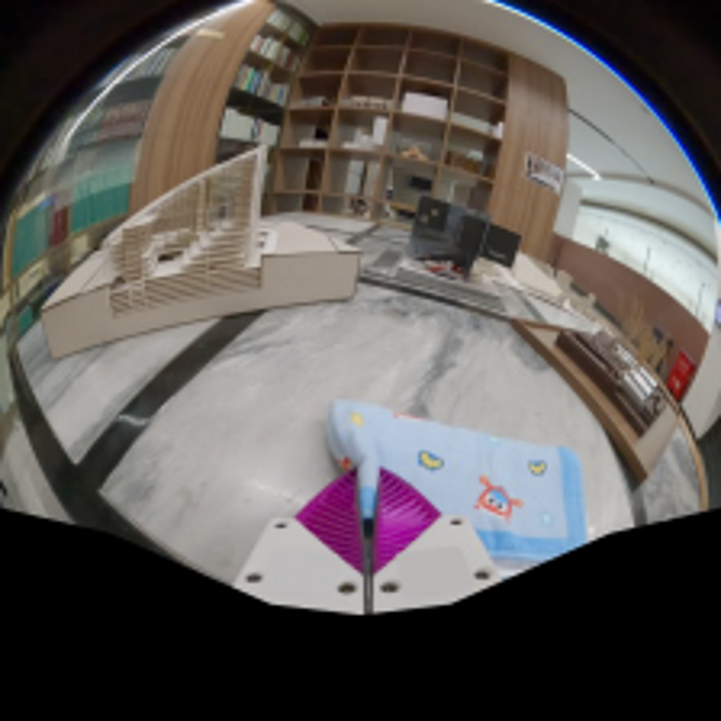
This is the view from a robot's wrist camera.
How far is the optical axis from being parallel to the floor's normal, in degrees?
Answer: 56°
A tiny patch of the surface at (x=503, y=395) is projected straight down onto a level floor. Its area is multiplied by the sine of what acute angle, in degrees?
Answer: 90°
